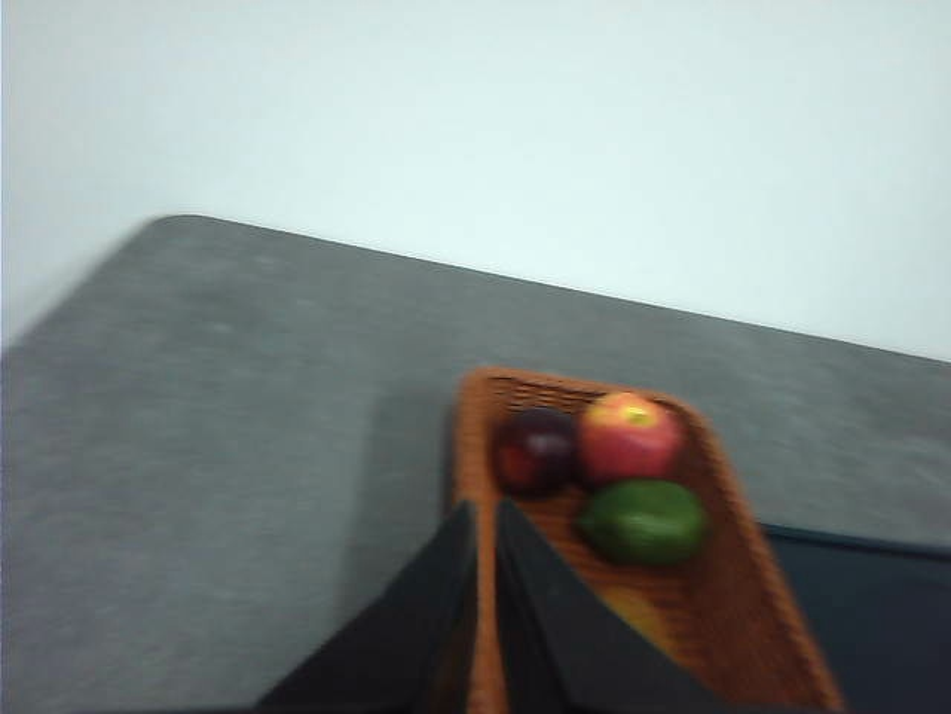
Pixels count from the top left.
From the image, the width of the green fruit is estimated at 5 cm.
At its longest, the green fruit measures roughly 8 cm.
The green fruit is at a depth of 42 cm.
